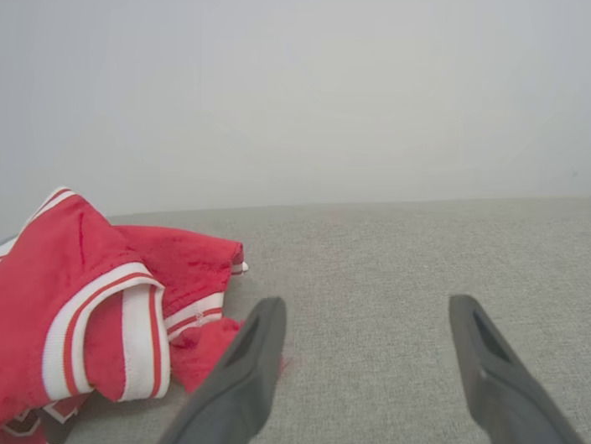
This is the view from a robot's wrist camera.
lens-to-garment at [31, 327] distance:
21 centimetres
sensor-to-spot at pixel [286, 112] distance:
62 centimetres
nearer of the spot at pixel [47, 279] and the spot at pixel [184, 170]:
The spot at pixel [47, 279]
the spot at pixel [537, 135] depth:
63 centimetres
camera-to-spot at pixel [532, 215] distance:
36 centimetres
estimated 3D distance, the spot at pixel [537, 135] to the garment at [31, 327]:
70 centimetres
